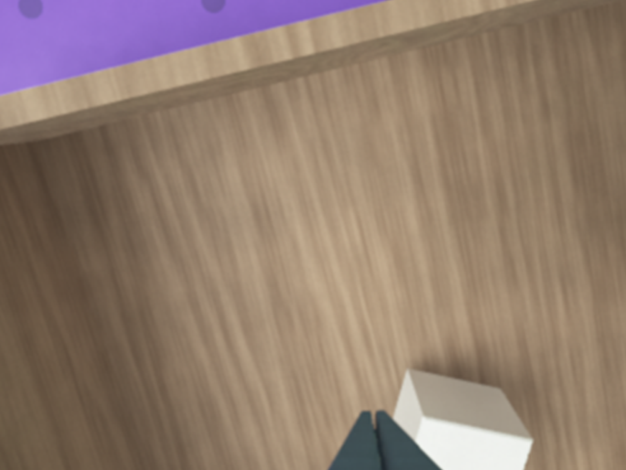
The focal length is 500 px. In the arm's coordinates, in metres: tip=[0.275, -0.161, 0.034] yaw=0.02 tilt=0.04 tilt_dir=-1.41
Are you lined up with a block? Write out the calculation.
Block: pixel (467, 436)
Spot straight below the gripper: (354, 313)
Gap right in the picture ≈ 0.031 m
Gap up in the picture ≈ -0.027 m
Picture right, in the arm's axes = (cos(yaw), sin(yaw)) = (cos(0.02), sin(0.02)) = (1.000, 0.020)
Picture up, in the arm's axes = (-sin(yaw), cos(yaw)) = (-0.020, 1.000)
Move = gap right · picture right + gap up · picture up = 0.031 · (1.000, 0.020) + (-0.027) · (-0.020, 1.000) = (0.032, -0.026) m
Target = tip + move = (0.275, -0.161) + (0.032, -0.026) = (0.307, -0.187) m
Distance to move = √(0.032² + (-0.026)²) = 0.041 m
Lined up (within 0.02 m)? 0.041 ≥ 0.02, so no
